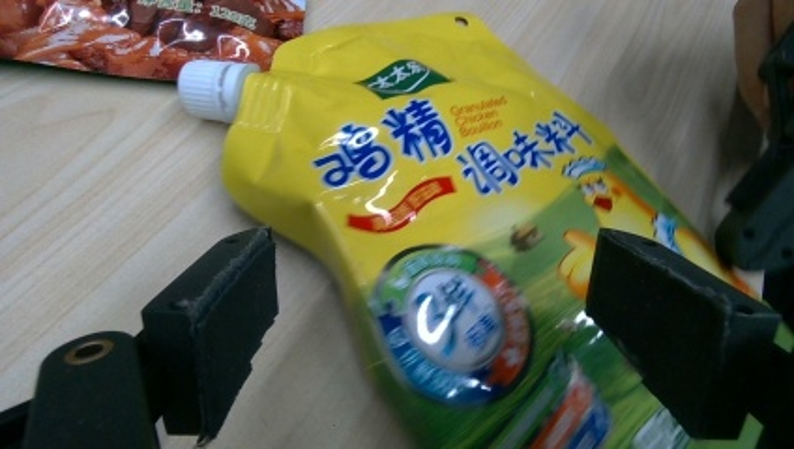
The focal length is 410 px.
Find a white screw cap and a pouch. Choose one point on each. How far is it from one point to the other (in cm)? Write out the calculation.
White screw cap: at (214, 88), depth ≈ 13.6 cm
Pouch: at (450, 214), depth ≈ 12.0 cm
Offset across the image ≈ 8.8 cm
Depth offset = 13.6 − 12.0 = 1.6 cm
Straight-line distance = √(offset across the image² + depth offset²) = √(8.8² + 1.6²) = 8.9 cm
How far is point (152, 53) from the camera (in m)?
0.152
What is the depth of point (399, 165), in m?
0.124
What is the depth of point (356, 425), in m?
0.111
